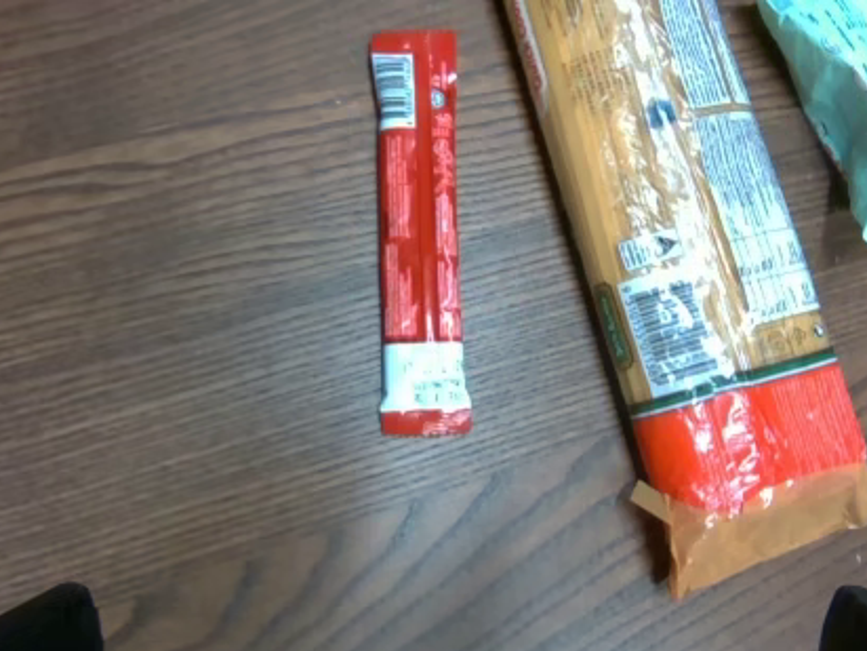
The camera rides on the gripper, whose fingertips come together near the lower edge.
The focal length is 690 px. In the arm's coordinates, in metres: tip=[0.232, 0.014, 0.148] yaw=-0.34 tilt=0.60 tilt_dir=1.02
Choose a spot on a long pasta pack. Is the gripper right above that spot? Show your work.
Long pasta pack: pixel (750, 439)
Spot straight below the gripper: (384, 527)
Offset right in the picture ≈ 0.128 m
Offset up in the picture ≈ 0.033 m
Picture right, in the arm's axes = (cos(yaw), sin(yaw)) = (cos(-0.34), sin(-0.34)) = (0.943, -0.333)
Picture up, in the arm's axes = (-sin(yaw), cos(yaw)) = (0.333, 0.943)
Move = offset right * picture right + offset up * picture up = 0.128 * (0.943, -0.333) + 0.033 * (0.333, 0.943) = (0.132, -0.012) m
Goal = tip + move = (0.232, 0.014) + (0.132, -0.012) = (0.364, 0.002) m
Length of the move = sqrt(0.132^2 + (-0.012)^2) = 0.133 m
Lined up (within 0.02 m)? 0.133 >= 0.02, so no
